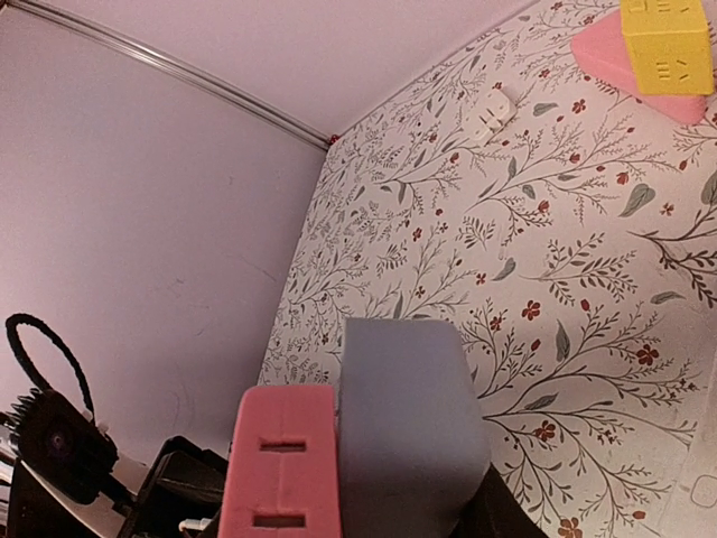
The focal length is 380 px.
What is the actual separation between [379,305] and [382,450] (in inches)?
15.75

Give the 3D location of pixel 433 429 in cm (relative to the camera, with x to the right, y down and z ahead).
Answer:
(1.4, 3.1, 6.8)

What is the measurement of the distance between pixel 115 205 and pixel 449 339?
2.541ft

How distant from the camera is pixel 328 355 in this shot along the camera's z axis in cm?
52.1

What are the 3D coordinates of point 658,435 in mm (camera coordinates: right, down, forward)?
(176, 100, 164)

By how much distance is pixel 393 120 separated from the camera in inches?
24.77

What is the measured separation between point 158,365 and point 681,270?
796 millimetres

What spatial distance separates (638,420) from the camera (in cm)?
17.9

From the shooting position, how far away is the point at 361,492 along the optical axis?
6.4cm

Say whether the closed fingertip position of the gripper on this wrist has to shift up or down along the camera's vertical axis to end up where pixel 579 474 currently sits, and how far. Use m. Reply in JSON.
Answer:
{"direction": "down", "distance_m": 0.082}

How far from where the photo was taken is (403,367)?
81 mm

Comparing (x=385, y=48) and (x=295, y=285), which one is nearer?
(x=385, y=48)

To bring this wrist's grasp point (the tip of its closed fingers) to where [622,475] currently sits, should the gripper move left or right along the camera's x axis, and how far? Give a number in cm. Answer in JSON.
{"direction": "right", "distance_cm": 15.8}

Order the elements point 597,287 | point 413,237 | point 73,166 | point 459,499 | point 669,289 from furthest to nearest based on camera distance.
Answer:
point 73,166, point 413,237, point 597,287, point 669,289, point 459,499

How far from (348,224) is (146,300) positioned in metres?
0.427

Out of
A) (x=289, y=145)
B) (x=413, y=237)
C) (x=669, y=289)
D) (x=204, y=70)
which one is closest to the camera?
(x=669, y=289)

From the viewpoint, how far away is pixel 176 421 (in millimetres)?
664

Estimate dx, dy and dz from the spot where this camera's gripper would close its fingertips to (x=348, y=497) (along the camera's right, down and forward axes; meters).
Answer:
(-0.004, -0.008, -0.029)

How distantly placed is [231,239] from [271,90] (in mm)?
347

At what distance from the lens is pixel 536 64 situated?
369 mm

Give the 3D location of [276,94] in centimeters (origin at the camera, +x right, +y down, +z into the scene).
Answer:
(-19.3, -39.3, 79.7)

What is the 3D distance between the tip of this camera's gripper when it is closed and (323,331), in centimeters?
47.3

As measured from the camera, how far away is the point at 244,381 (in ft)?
2.490

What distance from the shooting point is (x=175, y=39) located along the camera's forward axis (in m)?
0.662

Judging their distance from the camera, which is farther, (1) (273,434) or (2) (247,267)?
(2) (247,267)

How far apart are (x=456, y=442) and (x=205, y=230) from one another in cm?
78.0

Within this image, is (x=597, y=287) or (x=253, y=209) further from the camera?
(x=253, y=209)
